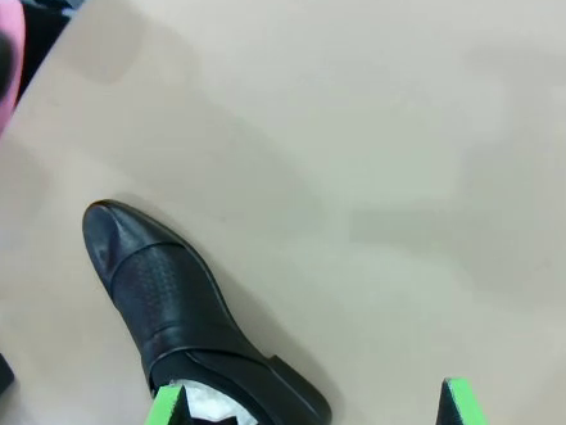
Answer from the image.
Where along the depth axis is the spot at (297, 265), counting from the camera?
roughly 35.1 centimetres

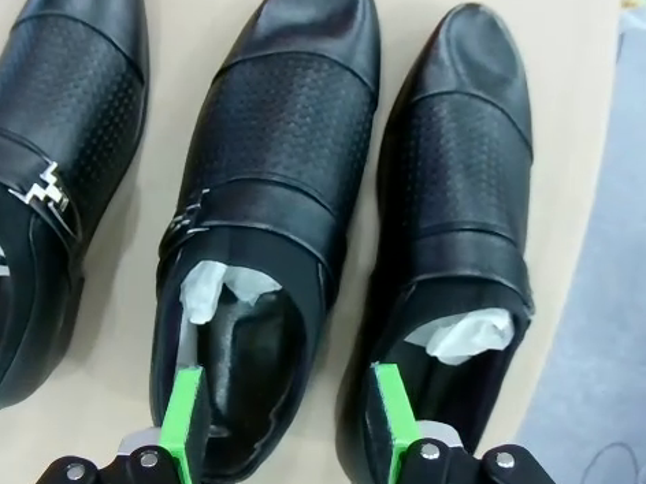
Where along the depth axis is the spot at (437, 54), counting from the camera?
roughly 24.8 centimetres

